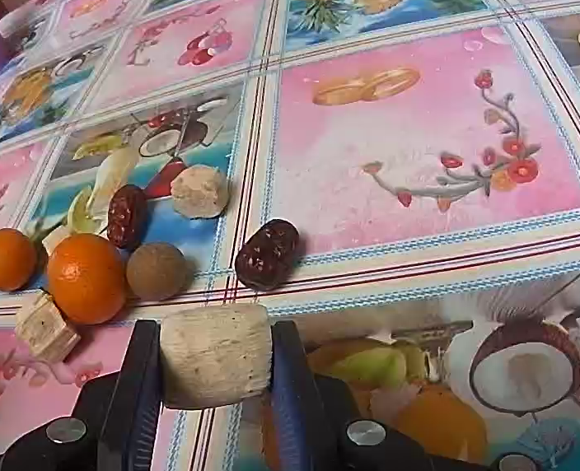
Range to pixel 40,310?
[A] 79 centimetres
[B] 37 centimetres
[C] 17 centimetres
[D] 171 centimetres
Answer:
C
If I'm looking through this camera, how far away is pixel 161,198?
[A] 66 centimetres
[B] 23 centimetres
[C] 39 centimetres
[D] 112 centimetres
Answer:
B
Is the separation between pixel 149,40 and the camera under 19 centimetres?
[A] Yes
[B] No
Answer:
B
How far away from the viewer does pixel 412,43 sit?
[A] 8 centimetres
[B] 14 centimetres
[C] 25 centimetres
Answer:
C
